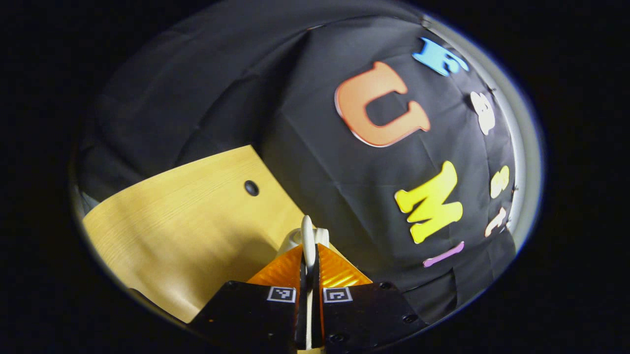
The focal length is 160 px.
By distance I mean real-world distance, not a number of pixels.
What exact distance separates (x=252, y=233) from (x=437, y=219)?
714 millimetres

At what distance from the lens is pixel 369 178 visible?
48.4cm

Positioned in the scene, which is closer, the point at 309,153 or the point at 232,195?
the point at 232,195

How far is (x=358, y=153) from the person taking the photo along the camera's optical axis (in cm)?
45.9

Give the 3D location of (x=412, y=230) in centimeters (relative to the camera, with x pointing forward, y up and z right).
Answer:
(54.8, -25.8, 42.8)

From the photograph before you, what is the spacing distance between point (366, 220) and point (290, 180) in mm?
329

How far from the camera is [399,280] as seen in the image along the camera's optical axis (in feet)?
2.379

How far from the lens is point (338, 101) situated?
0.403m

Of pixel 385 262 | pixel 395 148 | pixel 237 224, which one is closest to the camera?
pixel 237 224

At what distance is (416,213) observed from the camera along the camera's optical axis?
0.511 m

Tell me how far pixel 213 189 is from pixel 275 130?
0.921 ft

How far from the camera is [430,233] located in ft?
1.796

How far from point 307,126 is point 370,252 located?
670 mm

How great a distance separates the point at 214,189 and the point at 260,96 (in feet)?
1.147

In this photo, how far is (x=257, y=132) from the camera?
0.472 meters

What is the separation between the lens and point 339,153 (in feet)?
1.526

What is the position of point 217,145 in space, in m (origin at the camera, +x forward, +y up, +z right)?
(0.495, 0.141, -0.365)

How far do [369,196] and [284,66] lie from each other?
562mm

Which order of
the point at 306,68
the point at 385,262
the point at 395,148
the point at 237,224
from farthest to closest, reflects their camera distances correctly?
the point at 385,262
the point at 395,148
the point at 306,68
the point at 237,224

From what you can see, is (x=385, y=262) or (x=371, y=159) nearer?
(x=371, y=159)

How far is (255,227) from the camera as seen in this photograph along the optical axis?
33.0 cm

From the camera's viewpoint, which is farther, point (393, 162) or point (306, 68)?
point (393, 162)

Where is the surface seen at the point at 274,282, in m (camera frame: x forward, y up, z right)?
(0.067, -0.066, -0.022)
